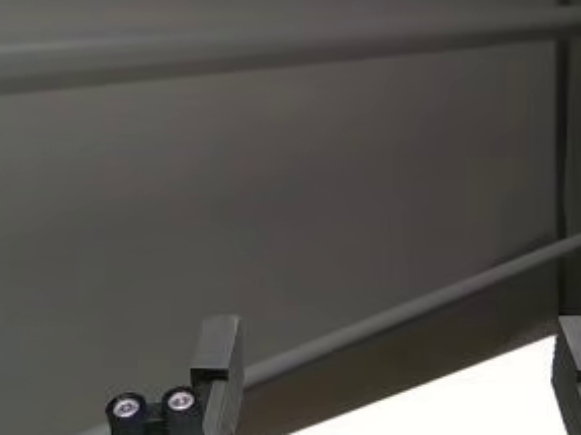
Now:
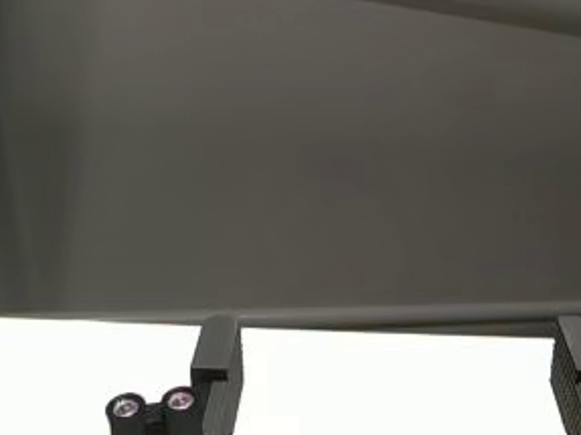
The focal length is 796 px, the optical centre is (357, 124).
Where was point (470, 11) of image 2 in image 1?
[202, 67]
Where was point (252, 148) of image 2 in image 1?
[1, 261]
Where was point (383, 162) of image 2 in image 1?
[154, 231]
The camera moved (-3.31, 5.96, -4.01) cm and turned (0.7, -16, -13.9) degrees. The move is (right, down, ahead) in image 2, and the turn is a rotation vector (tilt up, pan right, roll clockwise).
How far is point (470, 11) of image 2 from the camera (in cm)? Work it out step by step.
Same point in image 1: (202, 67)
Lens distortion: small
Without the rotation = (202, 67) rotated by (-0.7, 16, 13.9) degrees = (441, 69)
Parallax in y = 69 - 11 = 58 px
Pixels from centre = 69 - 124 = -55 px
Depth = (focal length * move down - pixels from centre * move ahead) / parallax = (796 * 5.96 - (-55) * (-4.01)) / 58 = (4744.16 - 220.55) / 58 = 4523.61 / 58 = 78.0 cm
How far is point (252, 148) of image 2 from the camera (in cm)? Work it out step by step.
Same point in image 1: (1, 261)
Lens distortion: small
Without the rotation = (1, 261) rotated by (-0.7, 16, 13.9) degrees = (220, 202)
Parallax in y = 202 - 148 = 54 px
Pixels from centre = 202 - 124 = 78 px
Depth = (focal length * move down - pixels from centre * move ahead) / parallax = (796 * 5.96 - 78 * (-4.01)) / 54 = (4744.16 - (-312.78)) / 54 = 5056.94 / 54 = 93.6 cm
